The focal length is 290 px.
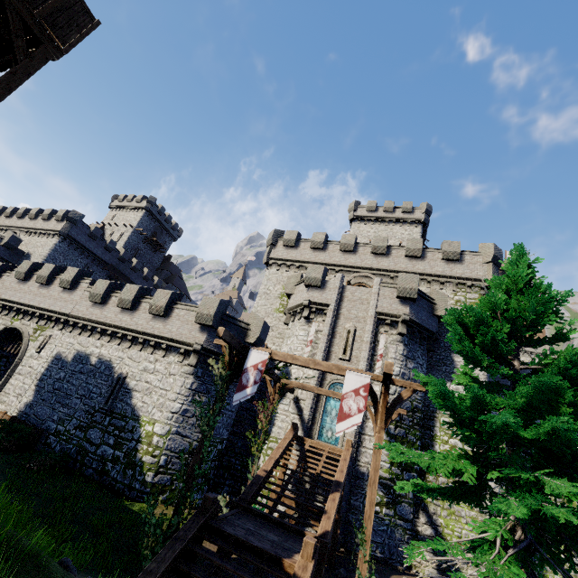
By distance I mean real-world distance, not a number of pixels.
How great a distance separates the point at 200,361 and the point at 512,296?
1639cm

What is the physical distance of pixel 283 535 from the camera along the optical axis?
903 cm

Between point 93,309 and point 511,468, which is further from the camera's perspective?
point 93,309

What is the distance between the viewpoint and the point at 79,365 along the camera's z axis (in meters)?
20.3

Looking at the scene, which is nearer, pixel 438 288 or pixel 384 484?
pixel 384 484

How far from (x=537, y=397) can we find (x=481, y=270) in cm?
2165

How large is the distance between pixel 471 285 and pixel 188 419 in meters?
23.6

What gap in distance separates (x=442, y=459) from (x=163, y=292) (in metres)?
18.9

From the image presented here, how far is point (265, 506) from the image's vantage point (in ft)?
34.7

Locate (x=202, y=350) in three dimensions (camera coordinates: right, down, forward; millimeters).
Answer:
(-5479, 3930, 18359)

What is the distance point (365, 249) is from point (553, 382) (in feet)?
76.0

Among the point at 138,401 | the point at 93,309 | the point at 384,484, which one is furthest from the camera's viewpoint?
the point at 93,309

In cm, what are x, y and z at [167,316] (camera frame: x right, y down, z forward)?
(-837, 190, 1992)

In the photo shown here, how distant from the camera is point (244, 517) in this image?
9.55 m

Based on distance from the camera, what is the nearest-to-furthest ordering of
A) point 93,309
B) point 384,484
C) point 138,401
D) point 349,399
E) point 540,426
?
point 540,426 → point 349,399 → point 384,484 → point 138,401 → point 93,309

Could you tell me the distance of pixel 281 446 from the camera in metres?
14.0

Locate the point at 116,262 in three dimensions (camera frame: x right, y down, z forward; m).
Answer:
(-28.15, -4.36, 47.28)

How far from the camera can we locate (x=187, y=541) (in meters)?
7.15

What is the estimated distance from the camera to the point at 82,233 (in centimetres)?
4162

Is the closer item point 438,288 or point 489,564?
point 489,564

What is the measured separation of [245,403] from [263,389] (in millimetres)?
1946

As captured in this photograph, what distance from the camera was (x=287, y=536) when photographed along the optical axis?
9000 mm

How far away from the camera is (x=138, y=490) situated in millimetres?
15359
